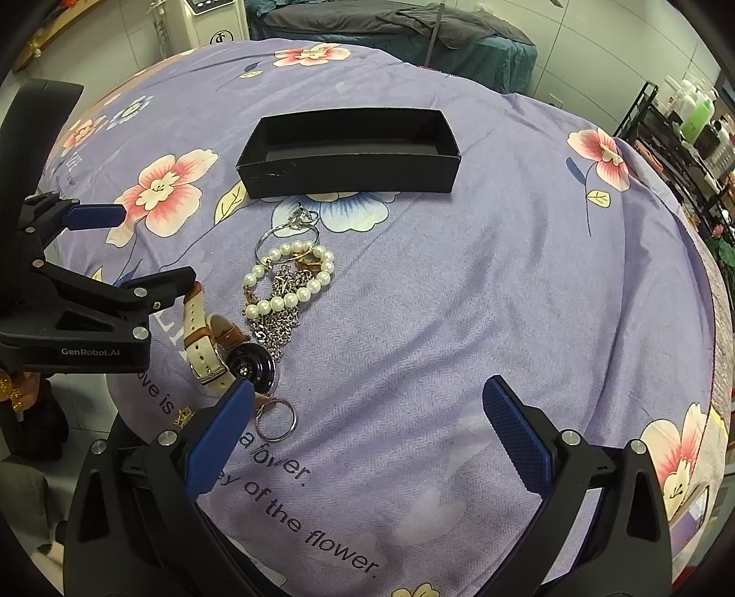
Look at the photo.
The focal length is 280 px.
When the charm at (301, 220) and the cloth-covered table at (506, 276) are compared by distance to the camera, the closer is the cloth-covered table.
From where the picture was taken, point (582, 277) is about 19.3 cm away.
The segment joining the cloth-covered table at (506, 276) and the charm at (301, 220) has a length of 17.2 cm.
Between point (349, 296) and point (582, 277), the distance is 20.0 cm.
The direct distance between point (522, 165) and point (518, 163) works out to 0.4 cm.
